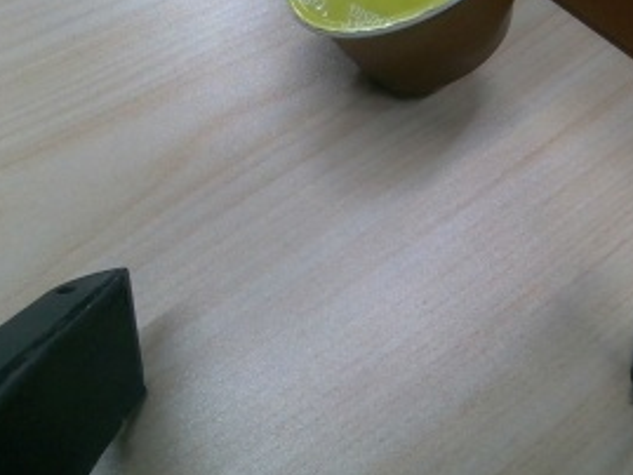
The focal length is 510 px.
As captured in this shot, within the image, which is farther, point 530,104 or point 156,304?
point 530,104

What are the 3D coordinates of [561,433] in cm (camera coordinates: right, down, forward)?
(4.7, 3.7, 9.4)

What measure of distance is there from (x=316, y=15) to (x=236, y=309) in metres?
0.064

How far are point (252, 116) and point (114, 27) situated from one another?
0.172 ft

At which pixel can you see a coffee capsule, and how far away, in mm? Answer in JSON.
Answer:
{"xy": [401, 27], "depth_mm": 99}

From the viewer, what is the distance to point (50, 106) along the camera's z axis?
0.441 feet

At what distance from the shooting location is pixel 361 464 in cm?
9.3

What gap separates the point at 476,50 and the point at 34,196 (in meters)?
0.107

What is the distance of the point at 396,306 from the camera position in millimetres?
107

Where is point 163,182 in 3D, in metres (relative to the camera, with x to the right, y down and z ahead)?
(-0.036, -0.013, 0.123)

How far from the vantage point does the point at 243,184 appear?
0.401 ft

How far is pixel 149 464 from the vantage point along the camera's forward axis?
94 millimetres

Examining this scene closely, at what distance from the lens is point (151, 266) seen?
113 millimetres

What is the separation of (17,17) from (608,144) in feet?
0.538

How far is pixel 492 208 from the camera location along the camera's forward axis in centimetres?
11.7

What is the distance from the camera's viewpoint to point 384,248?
113mm

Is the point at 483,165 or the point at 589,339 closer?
the point at 589,339

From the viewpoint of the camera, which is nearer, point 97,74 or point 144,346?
point 144,346
